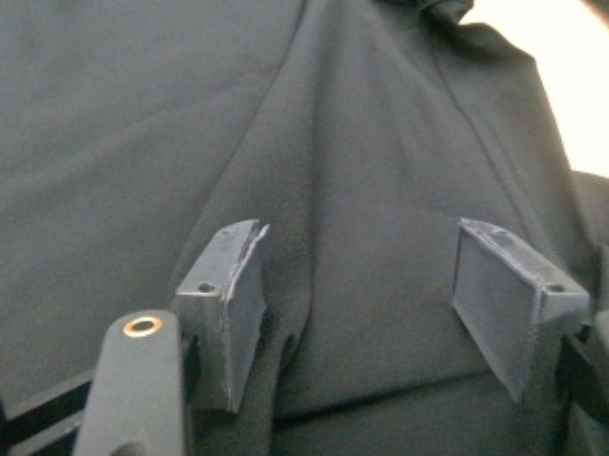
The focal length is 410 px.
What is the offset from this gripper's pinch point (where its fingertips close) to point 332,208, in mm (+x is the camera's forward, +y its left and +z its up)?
(25, 4, 14)

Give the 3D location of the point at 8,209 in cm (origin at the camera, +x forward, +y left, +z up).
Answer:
(15.0, 10.6, 0.6)

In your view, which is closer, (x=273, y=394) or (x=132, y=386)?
(x=132, y=386)

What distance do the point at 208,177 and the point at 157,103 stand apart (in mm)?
42

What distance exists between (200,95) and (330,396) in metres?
0.130

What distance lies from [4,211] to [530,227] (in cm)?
17.9

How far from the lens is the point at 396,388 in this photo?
0.317 ft

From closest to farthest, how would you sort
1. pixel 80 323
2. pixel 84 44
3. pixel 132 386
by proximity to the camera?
pixel 132 386 → pixel 80 323 → pixel 84 44

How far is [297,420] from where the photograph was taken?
0.316 feet

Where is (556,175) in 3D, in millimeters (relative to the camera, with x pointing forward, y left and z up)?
(142, -89, 18)

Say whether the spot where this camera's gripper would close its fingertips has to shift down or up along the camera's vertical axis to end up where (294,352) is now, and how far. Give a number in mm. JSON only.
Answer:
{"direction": "down", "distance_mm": 23}

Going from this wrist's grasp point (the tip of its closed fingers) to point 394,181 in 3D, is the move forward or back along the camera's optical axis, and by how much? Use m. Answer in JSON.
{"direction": "forward", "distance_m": 0.031}

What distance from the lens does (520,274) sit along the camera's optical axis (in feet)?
0.242

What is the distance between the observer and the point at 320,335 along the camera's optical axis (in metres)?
0.105

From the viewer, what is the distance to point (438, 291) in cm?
11.4

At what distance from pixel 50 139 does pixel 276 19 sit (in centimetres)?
11.2

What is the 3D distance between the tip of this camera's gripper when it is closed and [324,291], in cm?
1.3

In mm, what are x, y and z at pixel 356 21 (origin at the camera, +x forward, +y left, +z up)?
(188, -24, 95)

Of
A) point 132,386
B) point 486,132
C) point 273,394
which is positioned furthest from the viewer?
point 486,132

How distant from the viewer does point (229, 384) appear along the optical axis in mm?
72

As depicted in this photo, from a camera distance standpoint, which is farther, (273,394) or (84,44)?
(84,44)

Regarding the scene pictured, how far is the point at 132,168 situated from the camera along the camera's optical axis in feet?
0.520

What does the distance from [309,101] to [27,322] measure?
12.3cm

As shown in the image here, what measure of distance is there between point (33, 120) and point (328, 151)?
120mm

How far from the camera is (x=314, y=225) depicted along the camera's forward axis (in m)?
0.133

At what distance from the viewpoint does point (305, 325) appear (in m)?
0.107

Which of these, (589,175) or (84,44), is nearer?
(589,175)
